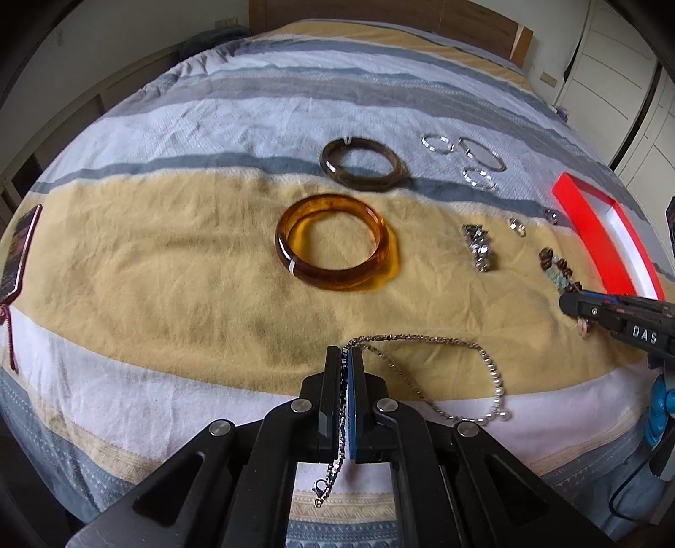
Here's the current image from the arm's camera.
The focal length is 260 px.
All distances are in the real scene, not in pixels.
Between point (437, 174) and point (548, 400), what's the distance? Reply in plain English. I get 21.8 centimetres.
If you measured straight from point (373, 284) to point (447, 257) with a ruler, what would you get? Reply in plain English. roughly 6.0 centimetres
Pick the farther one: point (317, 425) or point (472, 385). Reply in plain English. Point (472, 385) is further away.
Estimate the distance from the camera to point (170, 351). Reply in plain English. Its depth is about 12.1 centimetres.
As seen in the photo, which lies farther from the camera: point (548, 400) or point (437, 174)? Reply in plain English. Point (437, 174) lies farther out.
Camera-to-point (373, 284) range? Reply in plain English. 15.9 centimetres.
